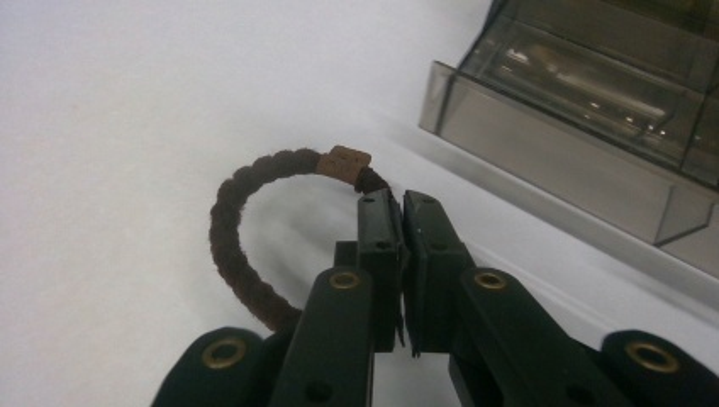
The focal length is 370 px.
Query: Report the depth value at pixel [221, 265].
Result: Pixel [221, 265] appears at a camera distance of 3.4 inches.
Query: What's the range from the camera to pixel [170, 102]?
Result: The distance between the lens and pixel [170, 102] is 6.8 inches.
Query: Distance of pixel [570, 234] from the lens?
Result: The camera's distance to pixel [570, 234] comes out to 5.7 inches.
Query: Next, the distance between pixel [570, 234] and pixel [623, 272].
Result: The direct distance between pixel [570, 234] and pixel [623, 272] works out to 0.9 inches.
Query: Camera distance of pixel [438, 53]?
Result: Looking through the camera, pixel [438, 53] is about 7.4 inches away.
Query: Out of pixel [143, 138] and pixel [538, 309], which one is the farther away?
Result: Comparing how far pixel [143, 138] and pixel [538, 309] are from the camera, the farther is pixel [143, 138].
